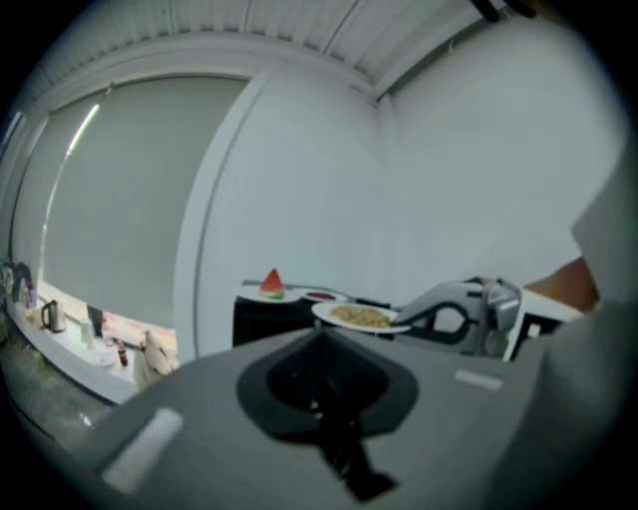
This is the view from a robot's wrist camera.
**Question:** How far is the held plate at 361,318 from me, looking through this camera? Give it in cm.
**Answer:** 18.8 cm

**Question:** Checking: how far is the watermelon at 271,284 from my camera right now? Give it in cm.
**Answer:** 31.5 cm

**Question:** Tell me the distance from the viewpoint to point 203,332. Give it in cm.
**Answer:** 50.6 cm

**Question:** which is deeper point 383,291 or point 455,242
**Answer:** point 383,291

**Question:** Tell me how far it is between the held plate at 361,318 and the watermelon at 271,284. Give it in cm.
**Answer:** 20.6 cm

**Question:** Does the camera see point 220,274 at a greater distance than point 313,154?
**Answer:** nope

